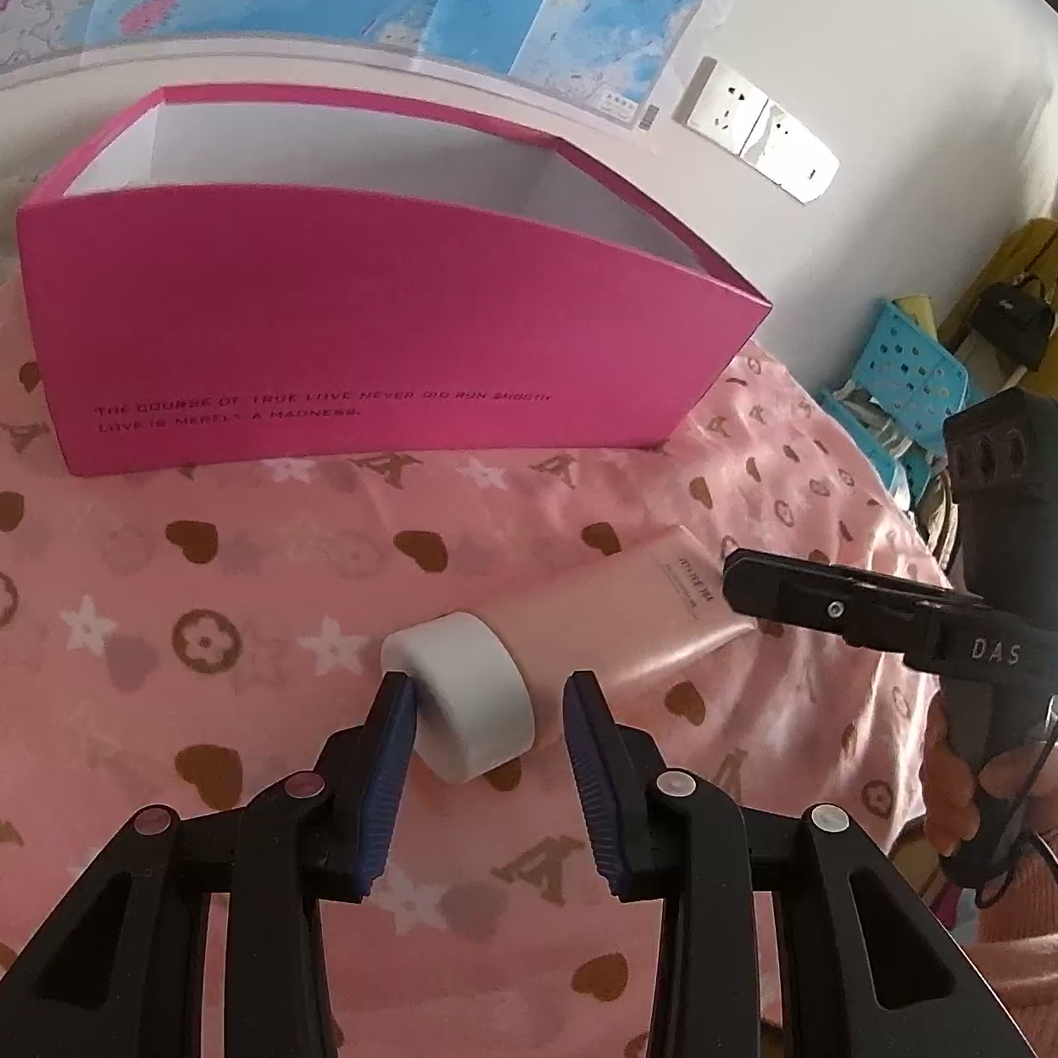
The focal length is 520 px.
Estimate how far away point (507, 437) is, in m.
0.224
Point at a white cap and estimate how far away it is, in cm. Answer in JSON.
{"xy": [473, 692], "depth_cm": 11.3}
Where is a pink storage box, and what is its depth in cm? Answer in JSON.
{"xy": [257, 271], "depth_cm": 11.7}
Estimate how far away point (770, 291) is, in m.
0.556
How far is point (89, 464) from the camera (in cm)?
14.3
